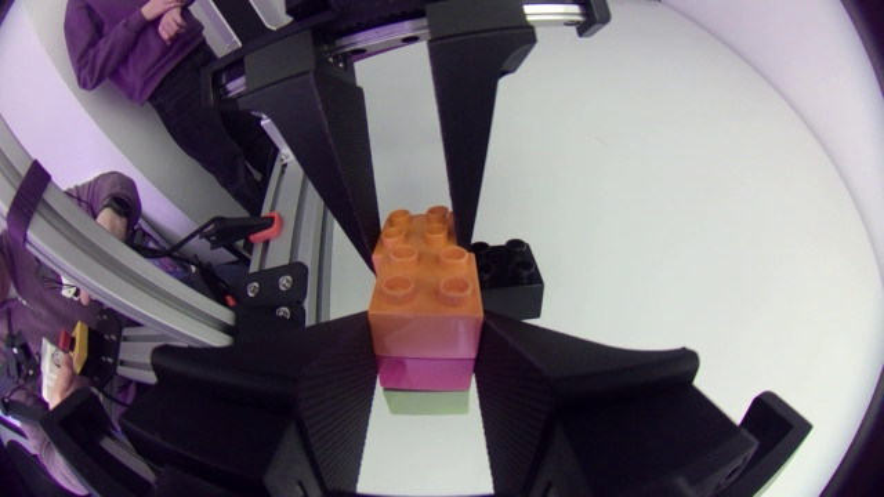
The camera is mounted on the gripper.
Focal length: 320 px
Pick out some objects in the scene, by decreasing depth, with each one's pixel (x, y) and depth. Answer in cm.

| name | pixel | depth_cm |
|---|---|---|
| black toy brick | [511, 283] | 11.4 |
| pink toy brick | [401, 373] | 9.7 |

